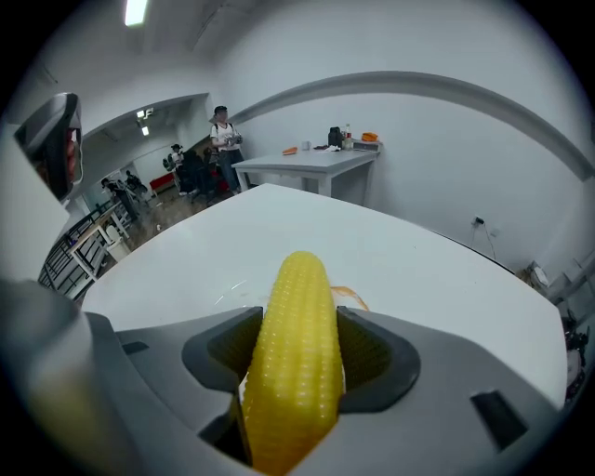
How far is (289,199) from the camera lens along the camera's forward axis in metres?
0.327

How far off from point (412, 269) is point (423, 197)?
4.927 feet

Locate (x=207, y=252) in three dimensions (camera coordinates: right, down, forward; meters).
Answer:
(-0.148, 0.023, 0.209)

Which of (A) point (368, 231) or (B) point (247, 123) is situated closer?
(A) point (368, 231)

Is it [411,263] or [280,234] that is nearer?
[411,263]

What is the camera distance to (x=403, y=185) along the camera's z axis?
116.2cm

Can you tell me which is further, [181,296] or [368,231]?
[368,231]

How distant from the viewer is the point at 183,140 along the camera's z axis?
4220 mm

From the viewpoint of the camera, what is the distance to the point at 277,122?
1.645 m

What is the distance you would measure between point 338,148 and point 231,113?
229.8 centimetres

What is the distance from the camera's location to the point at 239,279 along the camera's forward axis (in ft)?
0.548

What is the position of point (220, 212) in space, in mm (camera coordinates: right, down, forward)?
(-184, -63, 309)

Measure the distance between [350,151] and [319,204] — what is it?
117.0cm

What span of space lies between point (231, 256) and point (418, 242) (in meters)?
0.291

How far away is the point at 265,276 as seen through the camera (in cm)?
16.8

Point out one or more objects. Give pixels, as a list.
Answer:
- corn cob [297, 345]

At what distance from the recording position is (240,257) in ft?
0.645

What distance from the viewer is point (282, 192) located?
14.22 inches
